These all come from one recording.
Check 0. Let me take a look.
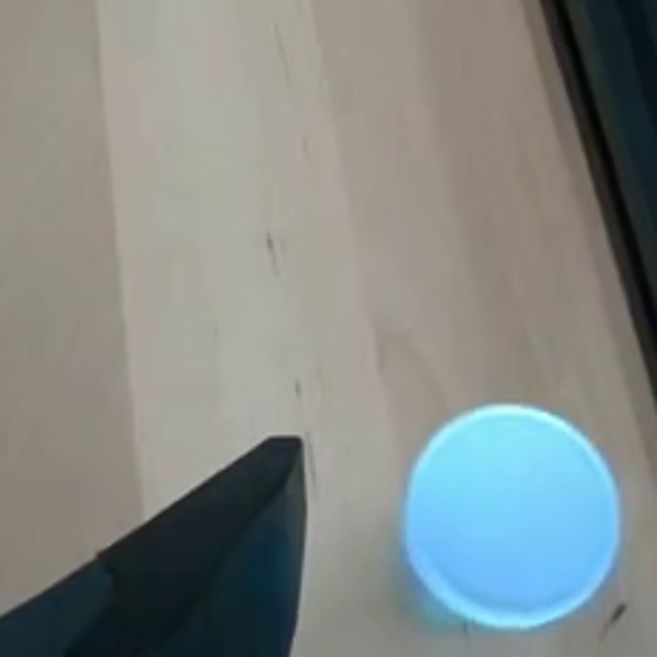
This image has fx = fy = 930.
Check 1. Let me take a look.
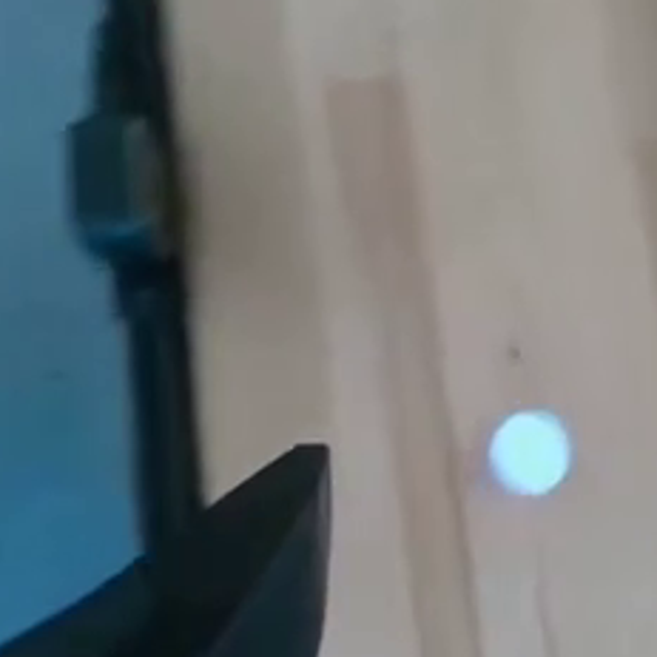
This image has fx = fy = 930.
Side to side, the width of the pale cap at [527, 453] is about 2.8 cm.
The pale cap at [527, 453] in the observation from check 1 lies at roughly 30.8 cm from the camera.
